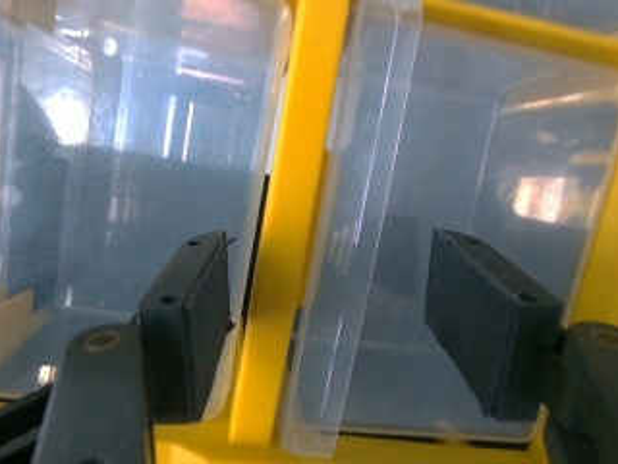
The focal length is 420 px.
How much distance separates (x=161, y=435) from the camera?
9.5 centimetres

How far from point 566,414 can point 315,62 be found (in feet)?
0.275

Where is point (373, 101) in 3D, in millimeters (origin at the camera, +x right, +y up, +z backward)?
(15, 31, -101)

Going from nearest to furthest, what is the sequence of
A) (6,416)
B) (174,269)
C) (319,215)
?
(6,416), (174,269), (319,215)

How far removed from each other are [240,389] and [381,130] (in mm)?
75

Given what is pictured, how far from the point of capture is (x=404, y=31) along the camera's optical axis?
3.85 inches

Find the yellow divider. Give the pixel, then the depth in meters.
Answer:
(290, 240), 0.104 meters

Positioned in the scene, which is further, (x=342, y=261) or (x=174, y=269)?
(x=342, y=261)

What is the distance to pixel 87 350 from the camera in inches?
2.54

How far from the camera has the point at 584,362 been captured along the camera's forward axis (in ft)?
0.202

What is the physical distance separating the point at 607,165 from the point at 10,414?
150 millimetres

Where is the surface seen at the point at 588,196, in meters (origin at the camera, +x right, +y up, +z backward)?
(0.081, 0.010, -0.124)

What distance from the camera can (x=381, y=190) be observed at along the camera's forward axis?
0.101 m

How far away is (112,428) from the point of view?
50mm

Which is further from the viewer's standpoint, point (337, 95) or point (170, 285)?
point (337, 95)

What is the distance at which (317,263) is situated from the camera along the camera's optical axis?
0.109 meters

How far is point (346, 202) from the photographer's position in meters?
0.105

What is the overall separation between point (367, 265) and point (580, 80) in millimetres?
83
